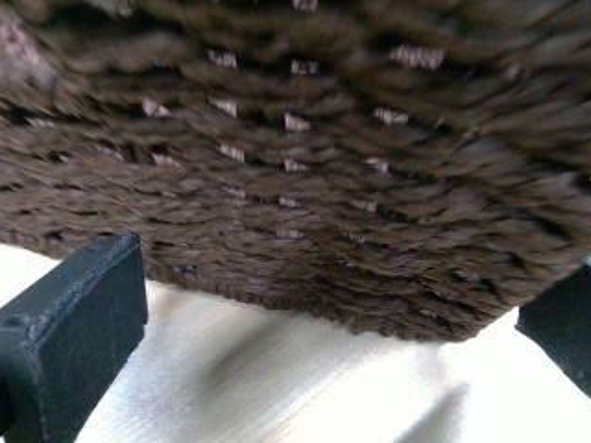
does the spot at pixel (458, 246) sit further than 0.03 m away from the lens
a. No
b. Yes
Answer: b
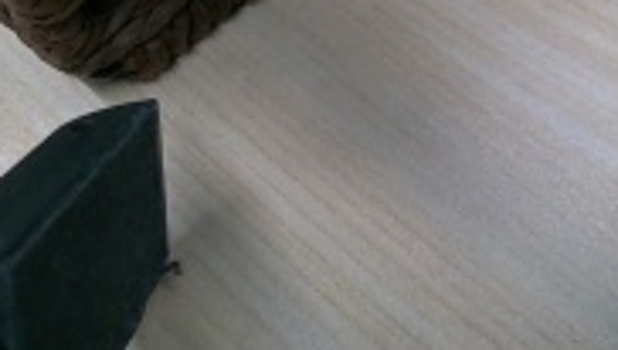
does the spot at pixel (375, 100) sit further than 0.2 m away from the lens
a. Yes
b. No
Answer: b
